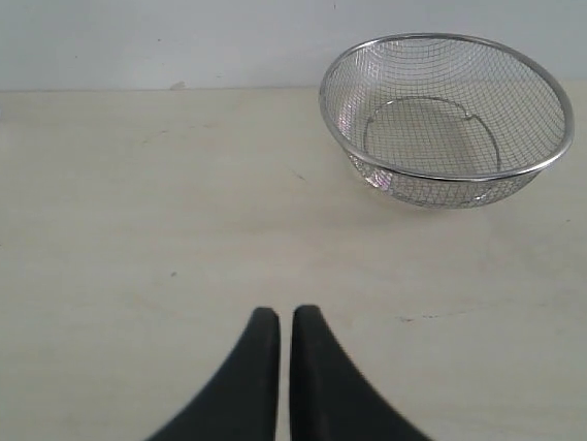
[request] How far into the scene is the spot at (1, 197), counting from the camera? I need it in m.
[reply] 0.496
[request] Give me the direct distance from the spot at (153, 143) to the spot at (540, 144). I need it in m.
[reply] 0.391
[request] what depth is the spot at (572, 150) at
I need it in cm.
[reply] 50.3
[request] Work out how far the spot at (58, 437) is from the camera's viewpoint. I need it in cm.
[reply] 29.3
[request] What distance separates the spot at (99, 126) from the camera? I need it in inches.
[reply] 24.0
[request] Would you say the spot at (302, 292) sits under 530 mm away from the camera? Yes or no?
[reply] yes
